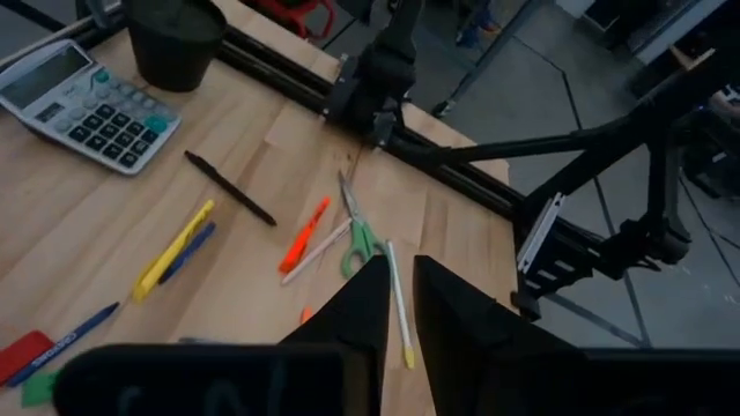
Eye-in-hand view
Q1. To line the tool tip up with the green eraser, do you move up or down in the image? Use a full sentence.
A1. For pointing at the green eraser, the required shift in the wrist image is down.

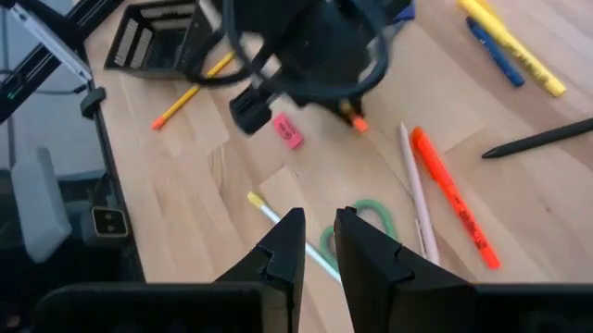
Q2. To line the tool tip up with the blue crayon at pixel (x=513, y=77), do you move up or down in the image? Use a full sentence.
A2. For pointing at the blue crayon at pixel (x=513, y=77), the required shift in the wrist image is up.

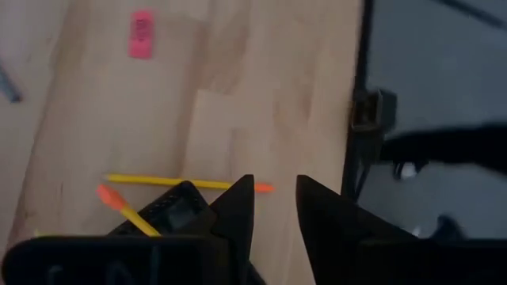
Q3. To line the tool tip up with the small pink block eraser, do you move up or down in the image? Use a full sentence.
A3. For pointing at the small pink block eraser, the required shift in the wrist image is up.

